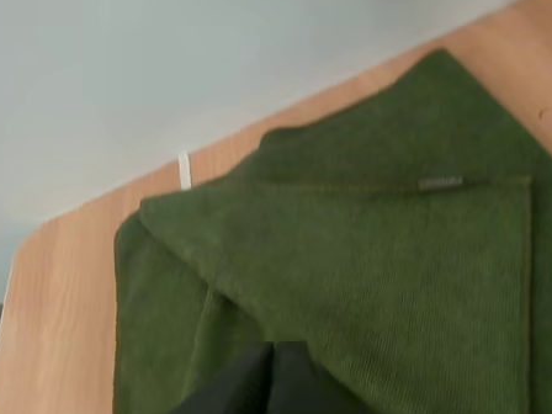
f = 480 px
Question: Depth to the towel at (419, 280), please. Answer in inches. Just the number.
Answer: 13.1

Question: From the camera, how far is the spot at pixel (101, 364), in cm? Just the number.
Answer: 42.4

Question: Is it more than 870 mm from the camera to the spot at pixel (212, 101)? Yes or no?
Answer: No.

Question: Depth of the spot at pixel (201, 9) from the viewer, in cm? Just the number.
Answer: 41.5

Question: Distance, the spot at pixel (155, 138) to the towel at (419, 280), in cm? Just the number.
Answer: 30.3

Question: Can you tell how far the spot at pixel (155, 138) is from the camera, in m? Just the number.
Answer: 0.501

